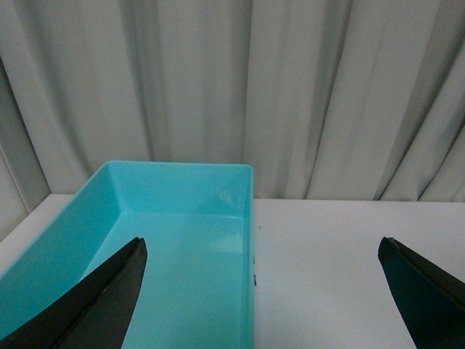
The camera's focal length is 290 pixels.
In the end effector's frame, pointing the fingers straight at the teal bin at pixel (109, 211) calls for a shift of 21.0 cm to the left and 21.5 cm down.
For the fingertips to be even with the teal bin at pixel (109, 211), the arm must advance 30.6 cm.
